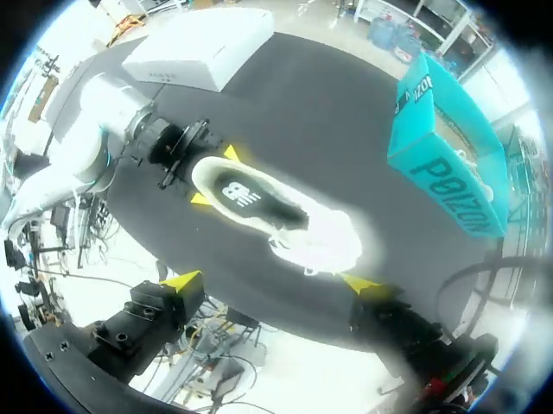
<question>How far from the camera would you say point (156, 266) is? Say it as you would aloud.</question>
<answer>one thousand seventy-four millimetres</answer>
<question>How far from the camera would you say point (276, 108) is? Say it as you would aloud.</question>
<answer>three hundred thirty-five millimetres</answer>
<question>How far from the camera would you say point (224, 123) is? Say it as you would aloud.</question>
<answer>three hundred thirty-eight millimetres</answer>
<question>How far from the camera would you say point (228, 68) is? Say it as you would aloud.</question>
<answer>three hundred thirteen millimetres</answer>
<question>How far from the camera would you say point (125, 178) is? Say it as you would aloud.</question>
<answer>three hundred forty-seven millimetres</answer>
